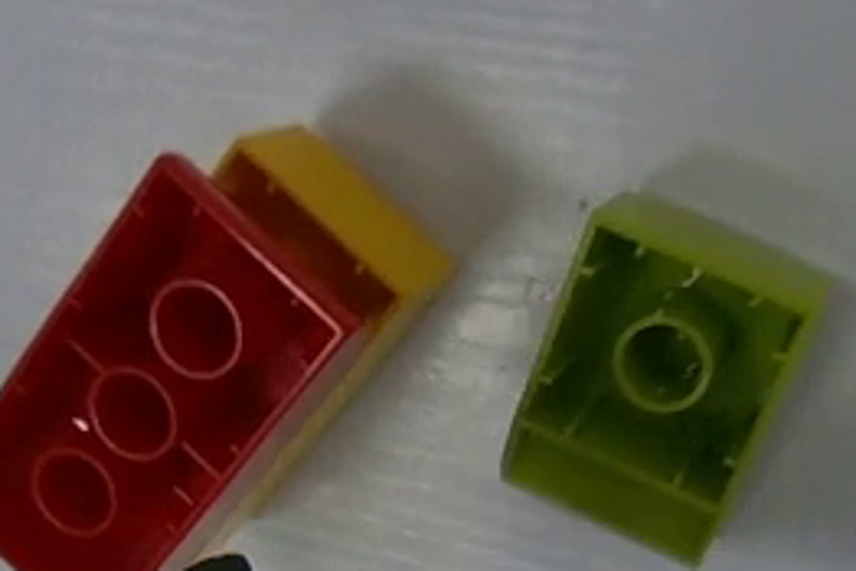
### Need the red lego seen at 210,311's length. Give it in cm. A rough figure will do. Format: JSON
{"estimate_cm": 6}

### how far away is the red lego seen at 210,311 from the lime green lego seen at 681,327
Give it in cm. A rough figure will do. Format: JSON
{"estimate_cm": 6}

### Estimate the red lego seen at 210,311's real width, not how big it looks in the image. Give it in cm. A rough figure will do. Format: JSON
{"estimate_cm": 3}

